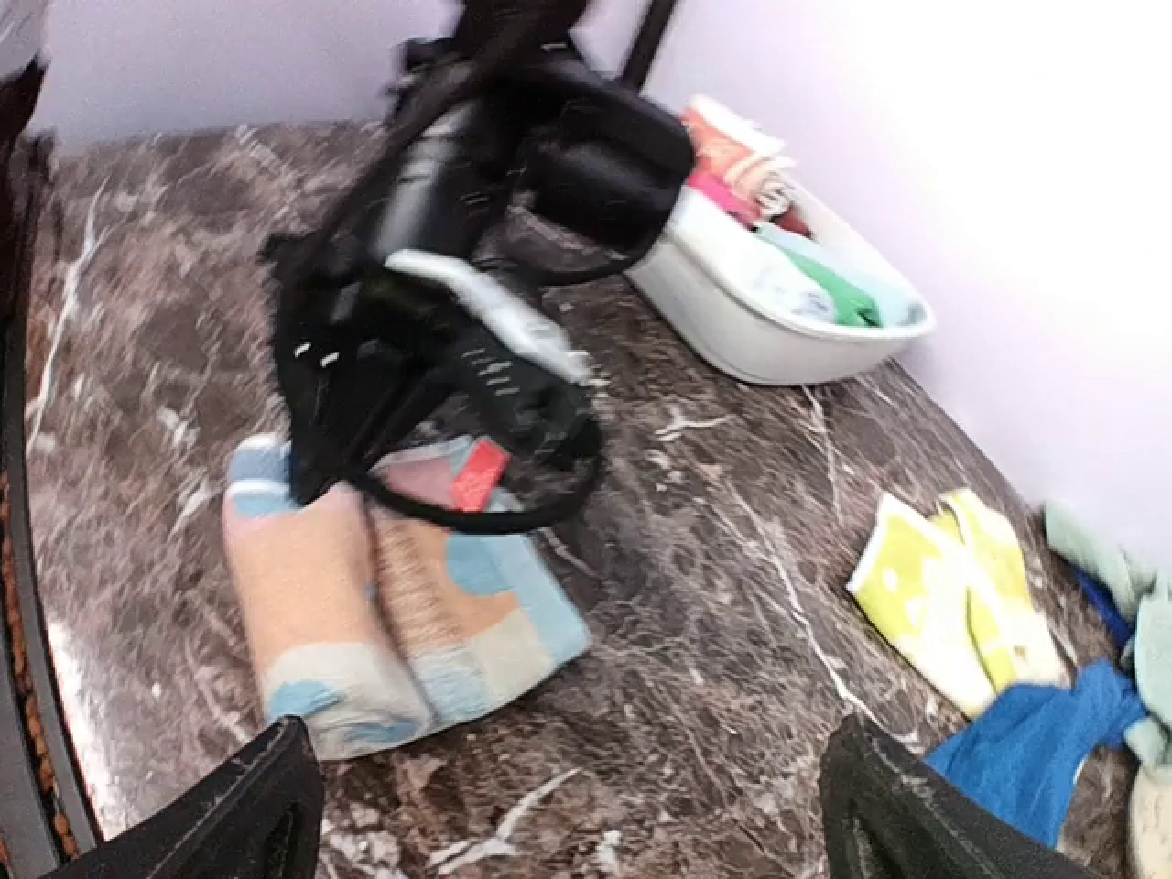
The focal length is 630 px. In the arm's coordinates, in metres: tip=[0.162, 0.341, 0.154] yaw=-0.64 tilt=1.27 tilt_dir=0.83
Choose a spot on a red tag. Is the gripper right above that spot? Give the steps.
Red tag: pixel (473, 486)
Spot straight below the gripper: (454, 860)
Gap right in the picture ≈ -0.011 m, after correcting for the viewing angle (in raw pixels, the point is right of the landing spot)
Gap up in the picture ≈ 0.147 m
Picture right, in the arm's axes = (cos(yaw), sin(yaw)) = (cos(-0.64), sin(-0.64)) = (0.802, -0.597)
Picture up, in the arm's axes = (-sin(yaw), cos(yaw)) = (0.597, 0.802)
Move = gap right × picture right + gap up × picture up = -0.011 × (0.802, -0.597) + 0.147 × (0.597, 0.802) = (0.079, 0.124) m
New position = tip + move = (0.162, 0.341) + (0.079, 0.124) = (0.241, 0.465) m
Length of the move = √(0.079² + 0.124²) = 0.147 m
Lined up (within 0.02 m)? 0.147 ≥ 0.02, so no
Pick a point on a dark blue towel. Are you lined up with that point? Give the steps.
Dark blue towel: pixel (1015, 760)
Spot straight below the gripper: (454, 860)
Gap right in the picture ≈ 0.297 m
Gap up in the picture ≈ 0.032 m
Picture right, in the arm's axes = (cos(yaw), sin(yaw)) = (cos(-0.64), sin(-0.64)) = (0.802, -0.597)
Picture up, in the arm's axes = (-sin(yaw), cos(yaw)) = (0.597, 0.802)
Move = gap right × picture right + gap up × picture up = 0.297 × (0.802, -0.597) + 0.032 × (0.597, 0.802) = (0.257, -0.152) m
New position = tip + move = (0.162, 0.341) + (0.257, -0.152) = (0.419, 0.189) m
Length of the move = √(0.257² + (-0.152)²) = 0.299 m
Lined up (within 0.02 m)? 0.299 ≥ 0.02, so no
